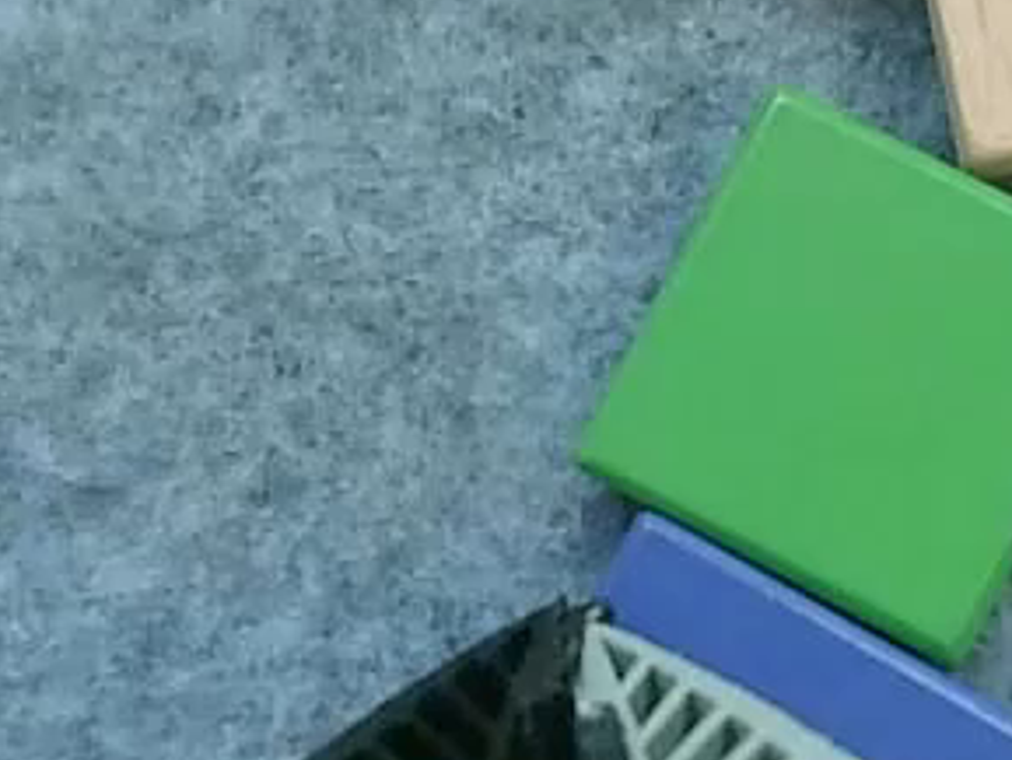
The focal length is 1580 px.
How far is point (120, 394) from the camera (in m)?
0.143
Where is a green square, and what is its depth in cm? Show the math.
Pixel: (863, 376)
Edges: (764, 565), (970, 179)
Size in pixels = √((970 − 764)² + (565 − 179)²) = 438 px
Physical size ≈ 3.5 cm
Depth = focal length × physical size / size in pixels = 1580 × 3.5 / 438 = 12.6 cm
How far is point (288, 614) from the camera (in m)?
0.140
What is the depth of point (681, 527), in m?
0.128
